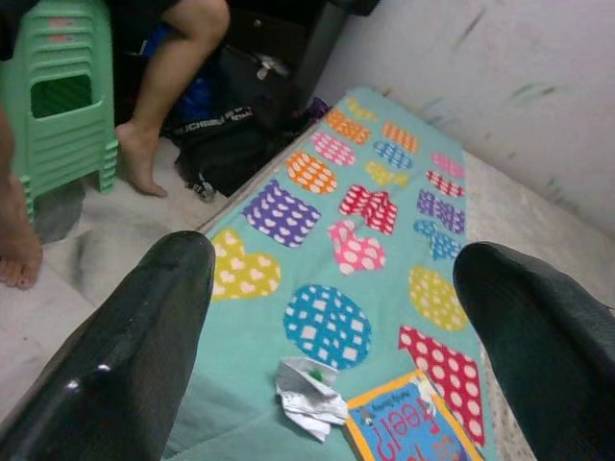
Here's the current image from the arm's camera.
[request] Which sits further from the lens, the surface at 79,191 or the surface at 22,34?
[reply] the surface at 79,191
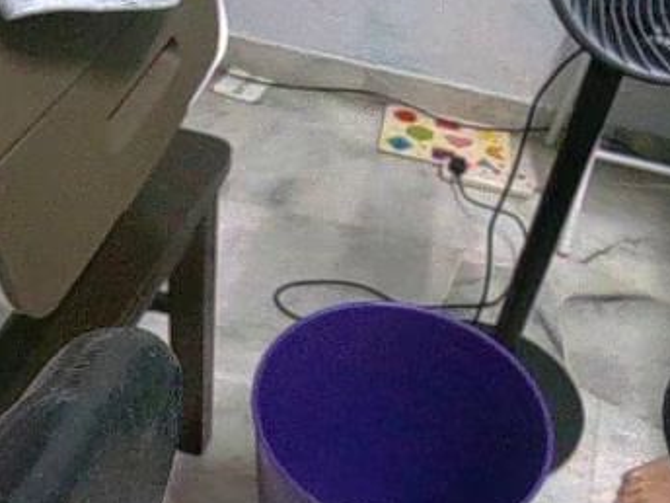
[request] Which sits further from the lens, the surface at 80,256 or the surface at 287,334?
[reply] the surface at 287,334
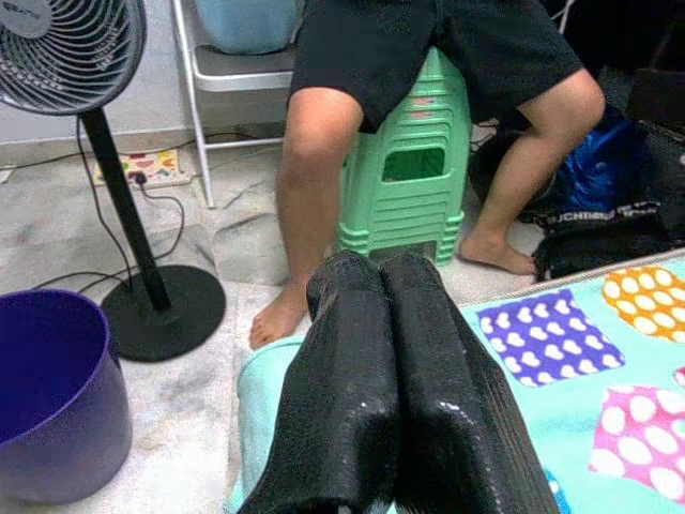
[request] Which sits further from the lens, the surface at 454,239 or the surface at 110,94?
[reply] the surface at 454,239
